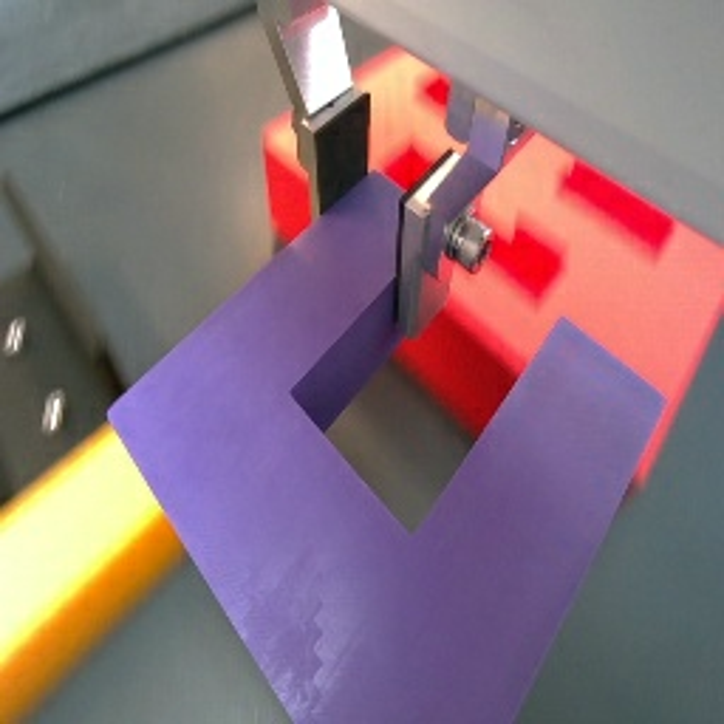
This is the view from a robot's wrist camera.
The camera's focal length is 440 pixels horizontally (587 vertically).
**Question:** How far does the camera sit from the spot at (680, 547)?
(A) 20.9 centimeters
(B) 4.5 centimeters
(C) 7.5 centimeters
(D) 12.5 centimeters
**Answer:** (A)

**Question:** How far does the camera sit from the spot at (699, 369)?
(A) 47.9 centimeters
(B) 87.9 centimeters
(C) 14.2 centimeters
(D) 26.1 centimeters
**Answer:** (D)

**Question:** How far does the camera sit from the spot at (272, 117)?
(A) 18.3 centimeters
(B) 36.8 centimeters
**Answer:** (B)

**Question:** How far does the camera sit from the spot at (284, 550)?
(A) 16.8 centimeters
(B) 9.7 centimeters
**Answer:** (B)

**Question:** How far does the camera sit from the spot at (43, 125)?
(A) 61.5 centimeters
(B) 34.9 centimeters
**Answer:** (B)

